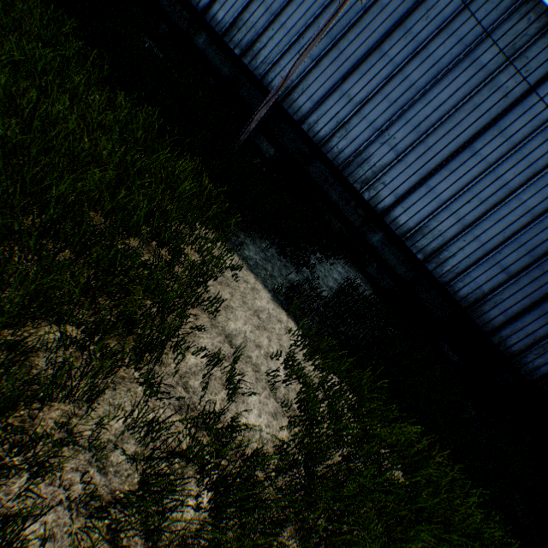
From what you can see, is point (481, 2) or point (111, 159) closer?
point (111, 159)

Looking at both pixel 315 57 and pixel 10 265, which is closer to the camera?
pixel 10 265

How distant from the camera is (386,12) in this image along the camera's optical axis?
11.8m

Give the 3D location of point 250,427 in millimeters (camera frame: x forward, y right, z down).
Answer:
(2998, -258, 1682)

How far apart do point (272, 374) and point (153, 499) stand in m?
2.19

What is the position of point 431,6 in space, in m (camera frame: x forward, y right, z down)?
(11.46, 6.57, -11.19)

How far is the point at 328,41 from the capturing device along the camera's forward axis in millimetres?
12359

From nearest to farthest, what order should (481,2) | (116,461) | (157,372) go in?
1. (116,461)
2. (157,372)
3. (481,2)

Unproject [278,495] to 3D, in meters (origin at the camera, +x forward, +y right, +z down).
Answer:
(3.03, 0.05, 2.45)

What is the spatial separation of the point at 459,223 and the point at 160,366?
532 inches

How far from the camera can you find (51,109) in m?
3.62

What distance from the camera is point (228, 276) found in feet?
16.4

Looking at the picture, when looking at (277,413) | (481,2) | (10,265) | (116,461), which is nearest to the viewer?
(116,461)

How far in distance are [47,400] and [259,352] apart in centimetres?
266

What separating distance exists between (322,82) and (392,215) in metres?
6.90

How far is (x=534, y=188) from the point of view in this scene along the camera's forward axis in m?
11.4

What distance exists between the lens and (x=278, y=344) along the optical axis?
4.77 m

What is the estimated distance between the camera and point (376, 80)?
12148 millimetres

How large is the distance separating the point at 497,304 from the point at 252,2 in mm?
17778

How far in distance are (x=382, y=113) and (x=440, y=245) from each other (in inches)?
254

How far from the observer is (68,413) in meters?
2.21

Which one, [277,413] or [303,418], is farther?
[303,418]

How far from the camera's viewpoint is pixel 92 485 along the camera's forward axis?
6.71 ft
